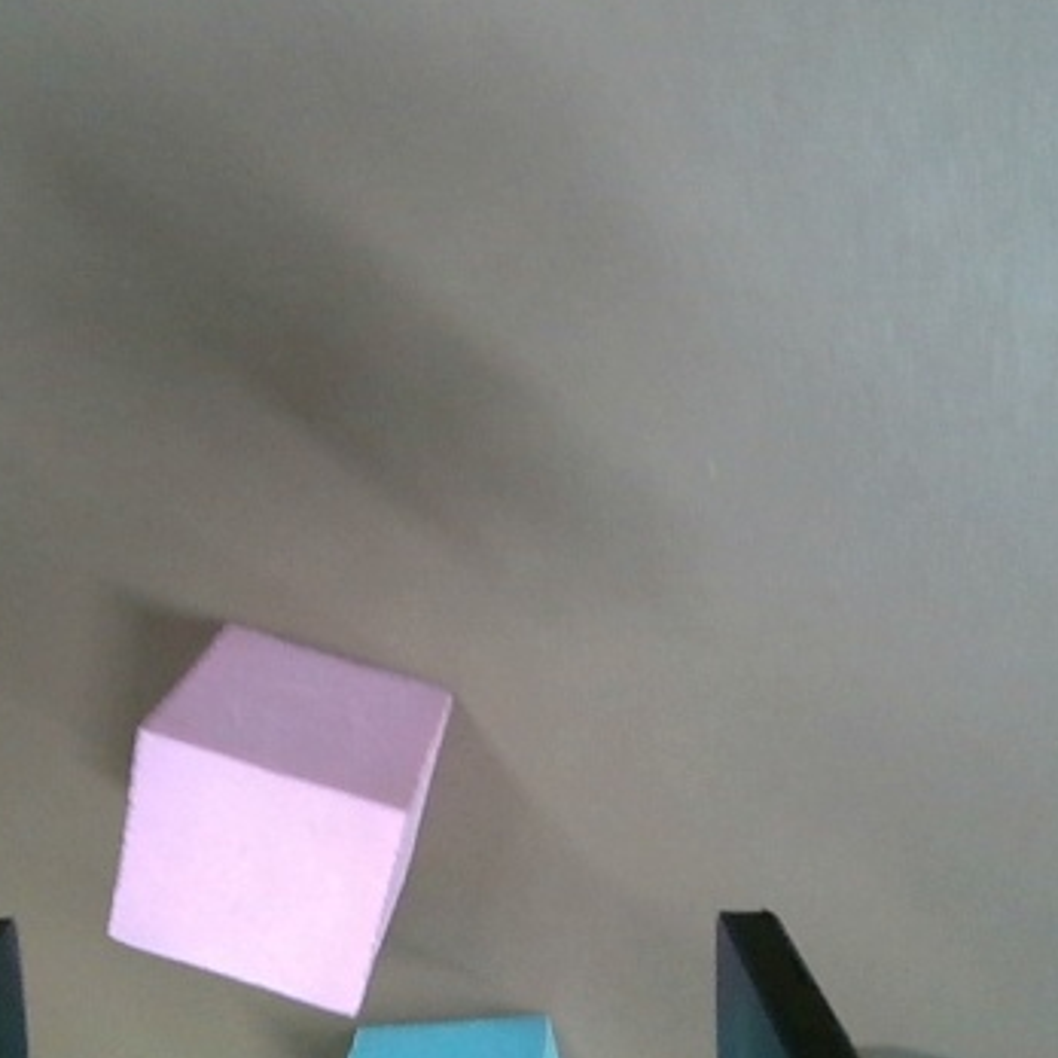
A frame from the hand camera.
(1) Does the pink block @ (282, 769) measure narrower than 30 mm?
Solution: no
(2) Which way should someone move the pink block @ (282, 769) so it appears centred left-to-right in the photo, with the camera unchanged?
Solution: right
